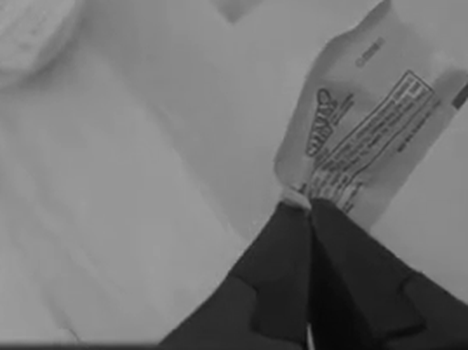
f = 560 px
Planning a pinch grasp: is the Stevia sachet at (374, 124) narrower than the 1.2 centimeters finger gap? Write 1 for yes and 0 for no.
0
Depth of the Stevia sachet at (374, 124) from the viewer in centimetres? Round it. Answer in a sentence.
The estimated depth of the Stevia sachet at (374, 124) from the camera is 11 centimeters.
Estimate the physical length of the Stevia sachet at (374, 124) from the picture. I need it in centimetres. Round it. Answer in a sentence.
Along its longest axis, the Stevia sachet at (374, 124) measures 4 centimeters.
